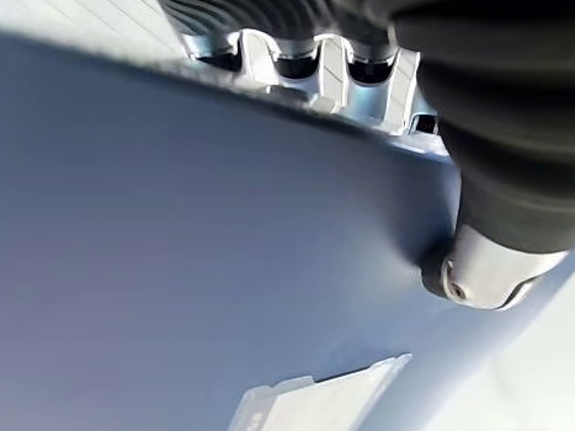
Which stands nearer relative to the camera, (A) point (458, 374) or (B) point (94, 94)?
(B) point (94, 94)

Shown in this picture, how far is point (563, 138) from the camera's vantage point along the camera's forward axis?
50 mm

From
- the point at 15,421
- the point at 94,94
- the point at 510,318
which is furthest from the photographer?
the point at 510,318

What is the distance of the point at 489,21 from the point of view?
0.050 m

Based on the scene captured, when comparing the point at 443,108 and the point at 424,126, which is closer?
the point at 443,108

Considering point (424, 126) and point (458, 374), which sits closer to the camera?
point (424, 126)

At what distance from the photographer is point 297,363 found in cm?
10.9

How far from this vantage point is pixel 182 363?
0.093 metres

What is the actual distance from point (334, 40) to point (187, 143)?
177 mm

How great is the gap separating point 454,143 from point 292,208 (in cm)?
3.5

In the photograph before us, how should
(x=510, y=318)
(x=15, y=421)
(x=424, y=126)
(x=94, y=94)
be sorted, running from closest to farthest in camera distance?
(x=94, y=94) < (x=15, y=421) < (x=424, y=126) < (x=510, y=318)

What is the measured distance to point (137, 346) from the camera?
0.086 meters

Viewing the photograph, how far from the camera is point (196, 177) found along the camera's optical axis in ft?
0.236

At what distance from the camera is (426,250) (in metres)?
0.105

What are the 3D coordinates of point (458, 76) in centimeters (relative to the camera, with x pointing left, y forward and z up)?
(-2.8, 6.2, 2.2)

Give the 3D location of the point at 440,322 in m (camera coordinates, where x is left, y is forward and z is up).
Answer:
(-0.053, 0.126, -0.037)

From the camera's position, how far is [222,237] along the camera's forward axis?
8.0 centimetres

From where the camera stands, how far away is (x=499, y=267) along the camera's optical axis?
0.259 feet

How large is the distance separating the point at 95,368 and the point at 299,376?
54mm

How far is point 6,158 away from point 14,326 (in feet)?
0.106

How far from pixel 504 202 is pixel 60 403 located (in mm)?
100

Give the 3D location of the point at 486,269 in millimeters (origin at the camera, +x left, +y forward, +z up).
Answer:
(-45, 81, -12)
